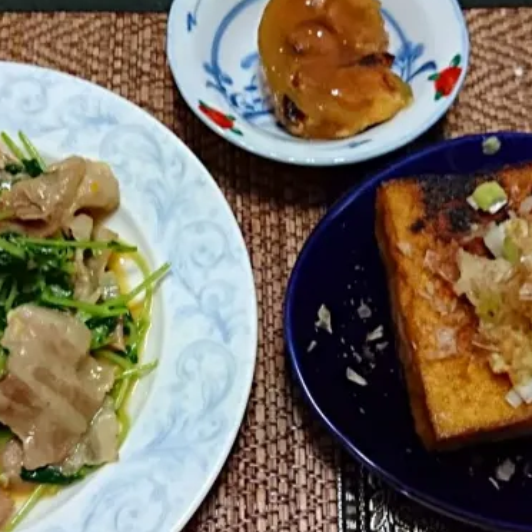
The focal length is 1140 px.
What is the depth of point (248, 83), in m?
0.496
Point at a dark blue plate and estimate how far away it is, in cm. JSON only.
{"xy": [516, 468], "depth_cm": 40.2}
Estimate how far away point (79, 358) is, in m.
0.422
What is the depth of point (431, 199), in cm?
42.6
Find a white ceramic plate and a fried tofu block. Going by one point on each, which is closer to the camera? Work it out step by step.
White ceramic plate: pixel (238, 19), depth: about 50.8 cm
Fried tofu block: pixel (439, 312), depth: about 40.9 cm
Depths: 40.9 < 50.8
Closer: fried tofu block
